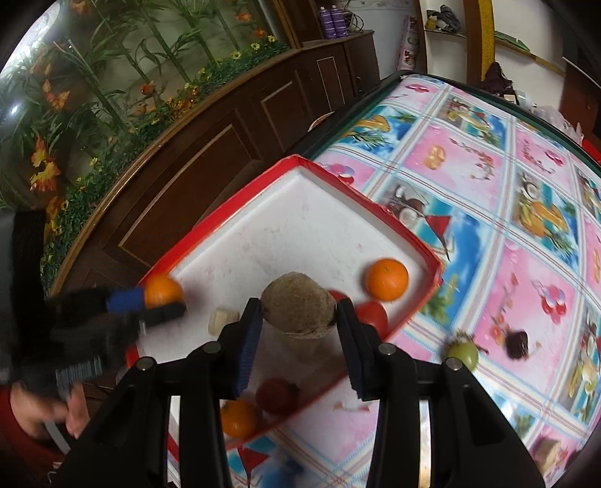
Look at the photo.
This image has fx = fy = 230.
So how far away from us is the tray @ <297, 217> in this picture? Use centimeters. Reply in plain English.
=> From the viewpoint of this photo, the tray @ <297, 217> is 24.1 cm away.
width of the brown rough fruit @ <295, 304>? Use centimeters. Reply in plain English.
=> In reality, the brown rough fruit @ <295, 304> is 3.8 cm wide.
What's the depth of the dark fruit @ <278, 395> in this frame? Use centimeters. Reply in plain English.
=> Looking through the camera, the dark fruit @ <278, 395> is about 14.0 cm away.
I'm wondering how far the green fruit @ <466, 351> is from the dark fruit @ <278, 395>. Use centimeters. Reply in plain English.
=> The dark fruit @ <278, 395> and the green fruit @ <466, 351> are 14.0 cm apart.
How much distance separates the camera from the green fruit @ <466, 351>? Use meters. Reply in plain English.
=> The range from the camera to the green fruit @ <466, 351> is 0.122 m.
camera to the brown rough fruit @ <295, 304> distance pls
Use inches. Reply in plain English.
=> The camera sees the brown rough fruit @ <295, 304> at a depth of 4.2 in.
